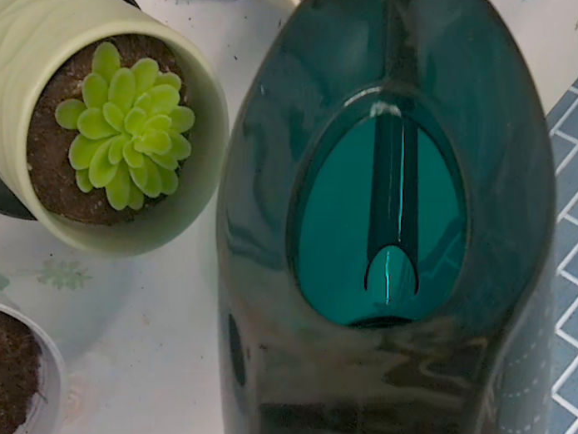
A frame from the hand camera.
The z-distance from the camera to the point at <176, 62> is 28.7 centimetres.
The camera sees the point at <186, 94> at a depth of 29.8 centimetres.
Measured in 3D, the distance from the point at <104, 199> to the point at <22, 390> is 9.8 centimetres.
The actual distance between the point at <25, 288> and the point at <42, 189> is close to 13.6 centimetres.
